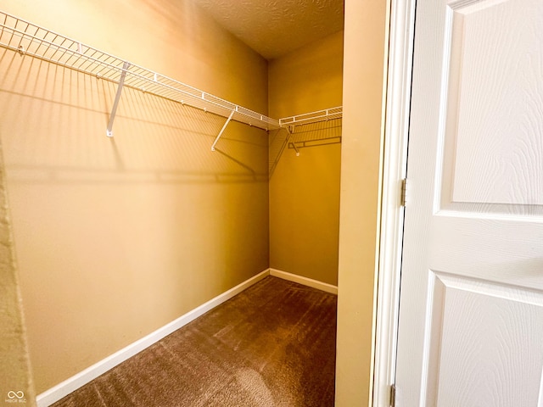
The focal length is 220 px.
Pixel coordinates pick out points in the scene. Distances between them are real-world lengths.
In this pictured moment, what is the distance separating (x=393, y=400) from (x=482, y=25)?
142cm

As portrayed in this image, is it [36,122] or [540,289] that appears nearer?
[540,289]

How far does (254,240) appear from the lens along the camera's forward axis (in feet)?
8.19

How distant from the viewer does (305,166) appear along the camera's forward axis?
233 centimetres

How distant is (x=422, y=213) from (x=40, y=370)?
1984mm

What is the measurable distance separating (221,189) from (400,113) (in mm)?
1592

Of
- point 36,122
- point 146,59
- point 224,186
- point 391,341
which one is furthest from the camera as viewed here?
point 224,186

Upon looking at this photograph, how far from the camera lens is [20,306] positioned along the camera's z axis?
261 millimetres

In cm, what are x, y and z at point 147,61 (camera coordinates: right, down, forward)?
(-84, -96, 145)

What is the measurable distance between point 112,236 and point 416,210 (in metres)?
1.65

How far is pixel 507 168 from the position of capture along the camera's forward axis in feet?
2.25

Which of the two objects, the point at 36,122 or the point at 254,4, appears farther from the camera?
the point at 254,4

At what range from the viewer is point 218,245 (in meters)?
2.07

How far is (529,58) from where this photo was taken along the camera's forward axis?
636 millimetres

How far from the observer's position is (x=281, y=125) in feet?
7.33

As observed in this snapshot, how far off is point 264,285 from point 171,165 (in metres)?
1.63

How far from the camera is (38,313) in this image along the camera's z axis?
112cm

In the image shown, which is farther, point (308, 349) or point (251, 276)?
point (251, 276)

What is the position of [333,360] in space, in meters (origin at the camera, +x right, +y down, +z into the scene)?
(0.42, 1.05, 1.45)

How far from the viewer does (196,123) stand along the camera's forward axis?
179 cm

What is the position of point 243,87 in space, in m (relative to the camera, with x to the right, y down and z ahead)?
(-0.28, -1.18, 2.21)

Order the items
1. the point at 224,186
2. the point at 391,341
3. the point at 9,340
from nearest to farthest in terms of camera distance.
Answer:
1. the point at 9,340
2. the point at 391,341
3. the point at 224,186

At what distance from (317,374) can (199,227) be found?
1.36m
